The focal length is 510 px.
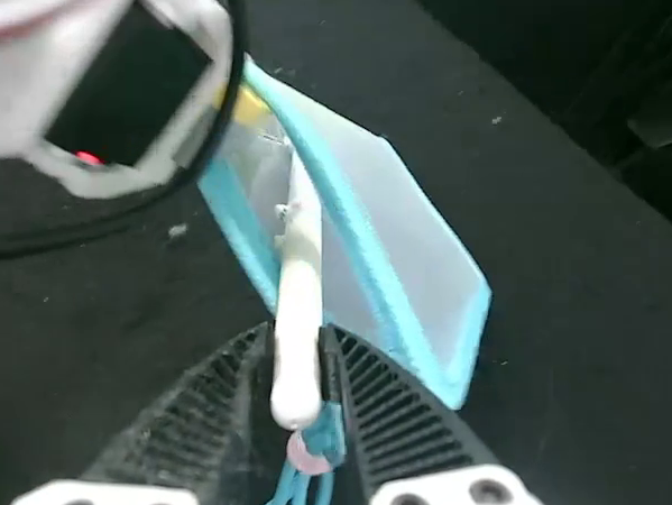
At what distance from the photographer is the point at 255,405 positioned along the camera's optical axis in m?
0.104

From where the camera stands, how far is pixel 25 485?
21.4 centimetres

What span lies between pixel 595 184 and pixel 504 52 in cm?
32.4

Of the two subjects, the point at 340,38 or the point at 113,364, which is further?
the point at 340,38

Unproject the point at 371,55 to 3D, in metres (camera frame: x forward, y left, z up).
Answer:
(0.416, -0.029, 0.161)

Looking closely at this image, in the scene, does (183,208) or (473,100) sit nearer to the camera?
(183,208)

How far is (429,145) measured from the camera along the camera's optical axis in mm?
380

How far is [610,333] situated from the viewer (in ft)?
1.095

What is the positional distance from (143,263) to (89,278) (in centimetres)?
2.8

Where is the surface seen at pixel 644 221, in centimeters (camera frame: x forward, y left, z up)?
(39.5, -23.8, 2.4)

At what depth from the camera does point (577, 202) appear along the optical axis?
15.29 inches

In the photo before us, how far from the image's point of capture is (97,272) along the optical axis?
0.882 ft

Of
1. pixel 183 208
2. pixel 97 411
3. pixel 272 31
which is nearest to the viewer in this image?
pixel 97 411

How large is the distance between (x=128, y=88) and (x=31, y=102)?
0.052ft

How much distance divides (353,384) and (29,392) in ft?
0.644

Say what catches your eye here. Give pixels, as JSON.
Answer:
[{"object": "cyan zipper pull cord", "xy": [306, 486]}]

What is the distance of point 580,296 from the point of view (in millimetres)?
343

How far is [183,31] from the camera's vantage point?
0.295 feet
